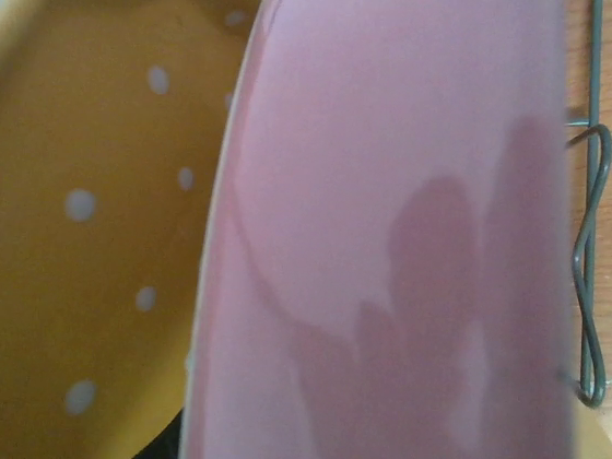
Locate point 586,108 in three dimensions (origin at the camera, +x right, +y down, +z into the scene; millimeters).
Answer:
(119, -51, 183)

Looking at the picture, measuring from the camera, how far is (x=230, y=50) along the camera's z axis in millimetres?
96

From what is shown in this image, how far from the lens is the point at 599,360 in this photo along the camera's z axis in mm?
186

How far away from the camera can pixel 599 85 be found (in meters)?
0.18

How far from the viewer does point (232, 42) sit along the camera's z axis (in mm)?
96

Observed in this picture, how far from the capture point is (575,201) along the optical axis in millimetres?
186

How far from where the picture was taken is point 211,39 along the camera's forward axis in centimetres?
9.2

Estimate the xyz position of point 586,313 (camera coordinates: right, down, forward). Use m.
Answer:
(0.119, 0.036, 0.186)

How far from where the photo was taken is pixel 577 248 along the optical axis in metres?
0.19

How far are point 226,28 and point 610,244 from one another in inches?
7.03

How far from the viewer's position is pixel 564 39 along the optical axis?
0.18 meters

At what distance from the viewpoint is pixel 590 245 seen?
0.18 metres

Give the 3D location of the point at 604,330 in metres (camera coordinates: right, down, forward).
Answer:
(0.127, 0.043, 0.186)
